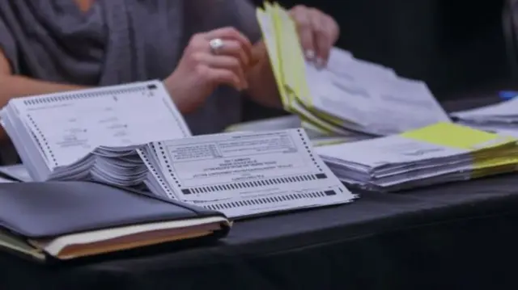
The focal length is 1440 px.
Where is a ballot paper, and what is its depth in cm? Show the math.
Position in the image: (244, 172)
Endpoints: (147, 164), (354, 196)
Apparent size = √((354 - 147)² + (196 - 164)²) = 209 px
True size ≈ 23.0 cm
Distance = focal length · true size / apparent size = 1440 · 23.0 / 209 = 158.5 cm
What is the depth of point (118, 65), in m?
2.133
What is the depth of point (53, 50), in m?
2.103
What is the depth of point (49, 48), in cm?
209.8
